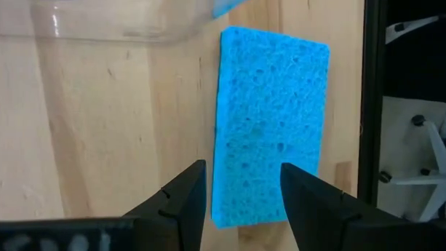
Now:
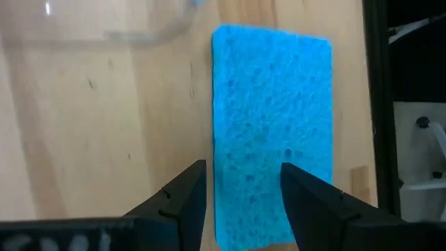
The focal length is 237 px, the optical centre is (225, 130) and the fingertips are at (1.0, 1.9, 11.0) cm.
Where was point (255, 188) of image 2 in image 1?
[249, 174]
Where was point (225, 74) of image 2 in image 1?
[230, 73]
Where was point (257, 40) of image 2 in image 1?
[262, 43]
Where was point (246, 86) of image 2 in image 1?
[248, 85]
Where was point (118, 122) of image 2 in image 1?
[132, 108]
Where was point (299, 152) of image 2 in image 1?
[290, 146]
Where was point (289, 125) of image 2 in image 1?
[284, 121]
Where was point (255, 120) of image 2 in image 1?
[253, 115]
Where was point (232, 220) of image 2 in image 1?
[227, 200]
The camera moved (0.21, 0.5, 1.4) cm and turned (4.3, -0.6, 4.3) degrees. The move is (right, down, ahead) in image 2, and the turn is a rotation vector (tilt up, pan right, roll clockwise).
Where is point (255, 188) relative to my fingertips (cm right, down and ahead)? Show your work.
Same point in image 1: (249, 174)
Lens distortion: small
Corrected for the turn = (249, 174) rotated by (-4.3, 0.6, -4.3) degrees = (256, 191)
Shift in y = 191 - 188 = 3 px, too small to triangulate
Depth by eye ≈ 11.3 cm
Right of the camera = (x - centre x) × depth / focal length = (255 - 225) × 11.3 / 237 = 1.4 cm
Down from the camera = (y - centre y) × depth / focal length = (188 - 130) × 11.3 / 237 = 2.8 cm
From the fingertips = (right, down, depth) - fingertips = (1.4, 2.8, 11.3) - (1.0, 1.9, 11.0) = (0.4, 0.9, 0.3) cm
Would the fingertips close on that exact spot? yes
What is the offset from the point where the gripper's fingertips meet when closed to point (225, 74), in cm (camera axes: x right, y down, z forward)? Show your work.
Same point in image 1: (230, 73)
Lens distortion: small
Corrected for the turn = (230, 73) rotated by (-4.3, 0.6, -4.3) degrees = (229, 91)
Shift in y = 91 - 74 = 17 px
Pixels from centre = 91 - 130 = -39 px
Depth = (focal length × move down - pixels from centre × move ahead) / shift = (237 × 0.5 - (-39) × 1.4) / 17 = (118.5 - (-54.6)) / 17 = 173.1 / 17 = 10.2 cm
Right of the camera = (x - centre x) × depth / focal length = (225 - 225) × 10.2 / 237 = 0.0 cm
Down from the camera = (y - centre y) × depth / focal length = (74 - 130) × 10.2 / 237 = -2.4 cm
From the fingertips = (right, down, depth) - fingertips = (0.0, -2.4, 10.2) - (1.0, 1.9, 11.0) = (-1.0, -4.3, -0.8) cm
Would the fingertips close on that exact spot? no
